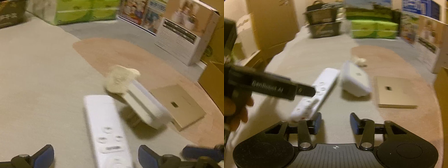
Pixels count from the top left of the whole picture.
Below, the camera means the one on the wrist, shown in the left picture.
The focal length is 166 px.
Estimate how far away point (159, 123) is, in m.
0.19
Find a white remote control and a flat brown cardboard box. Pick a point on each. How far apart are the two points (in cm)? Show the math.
White remote control: pixel (110, 142), depth ≈ 17.8 cm
Flat brown cardboard box: pixel (178, 105), depth ≈ 25.9 cm
Gap across the image ≈ 13.3 cm
Depth gap = 25.9 - 17.8 = 8.1 cm
Straight-line distance = sqrt(gap across the image^2 + depth gap^2) = sqrt(13.3^2 + 8.1^2) = 15.6 cm
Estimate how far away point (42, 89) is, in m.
0.24
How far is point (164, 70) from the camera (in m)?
0.35
